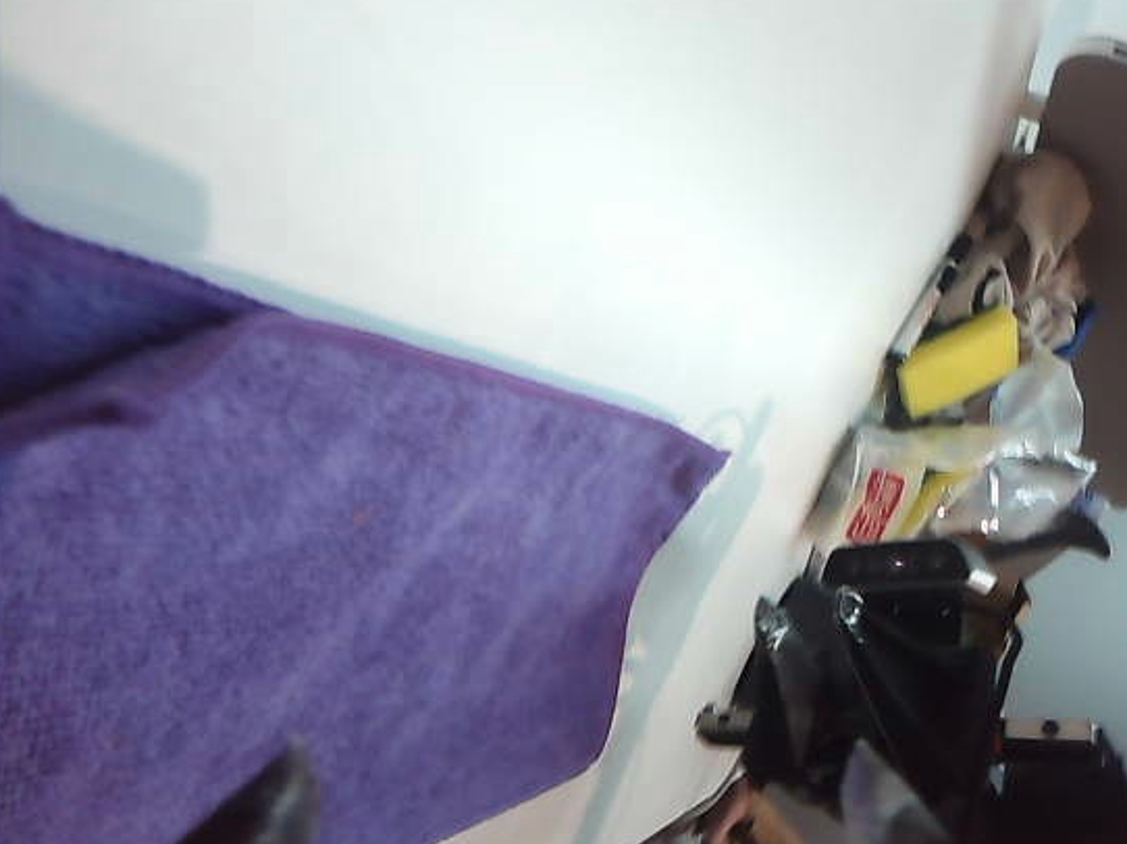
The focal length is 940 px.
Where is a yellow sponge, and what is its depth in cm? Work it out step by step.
Pixel: (974, 354)
Endpoints: (900, 392), (1018, 334)
Apparent size = sqrt((1018 - 900)^2 + (392 - 334)^2) = 131 px
Physical size: about 11.0 cm
Depth = focal length * physical size / apparent size = 940 * 11.0 / 131 = 78.9 cm
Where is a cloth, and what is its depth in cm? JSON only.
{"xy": [275, 526], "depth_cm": 17.1}
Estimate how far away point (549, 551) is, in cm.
31.4
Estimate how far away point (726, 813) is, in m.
2.740
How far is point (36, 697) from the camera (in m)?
0.140
